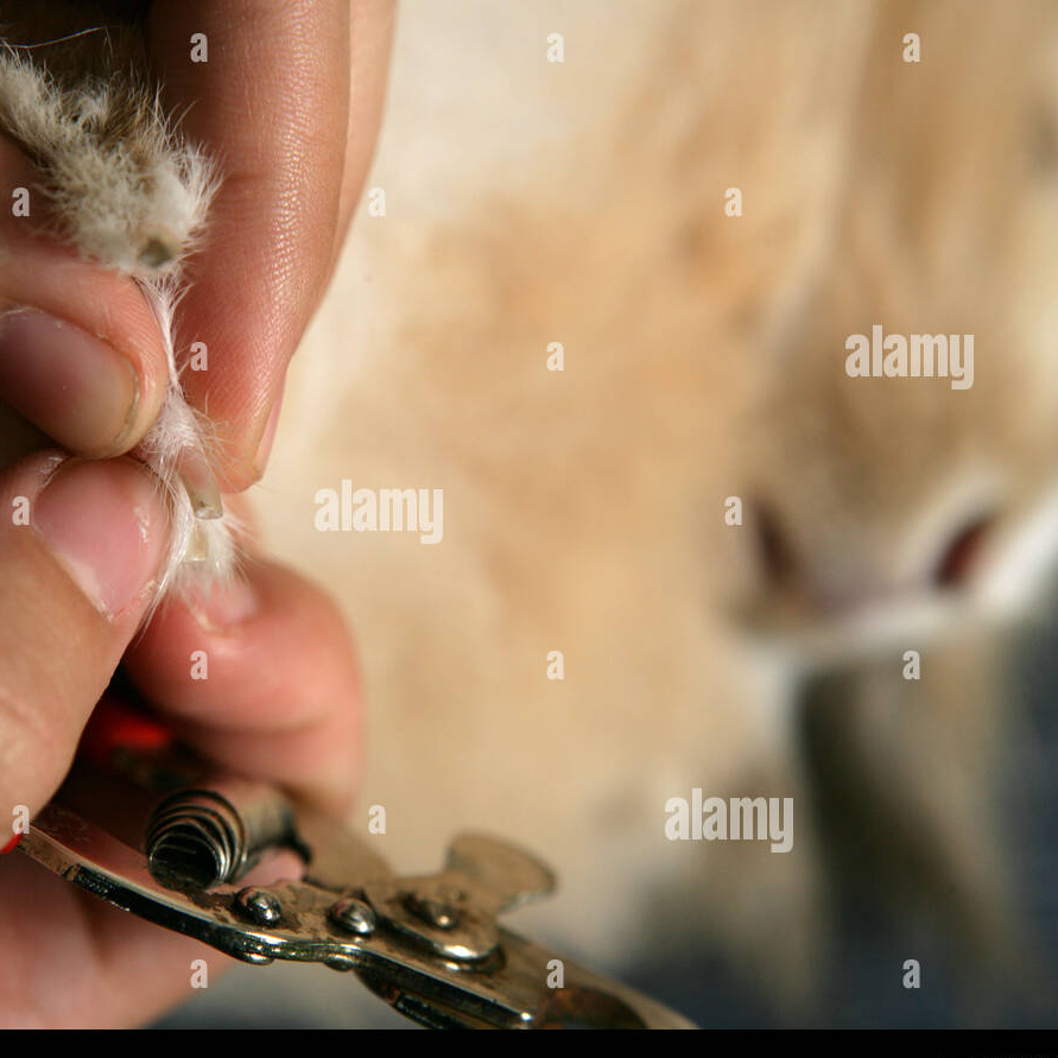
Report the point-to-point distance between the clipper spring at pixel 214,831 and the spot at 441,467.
7.1 centimetres
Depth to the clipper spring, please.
13.6 centimetres
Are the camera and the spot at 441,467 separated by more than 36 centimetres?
No
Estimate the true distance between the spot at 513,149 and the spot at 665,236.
2.0 centimetres
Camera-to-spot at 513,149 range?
18.1 centimetres
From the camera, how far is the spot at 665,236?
18.8 centimetres
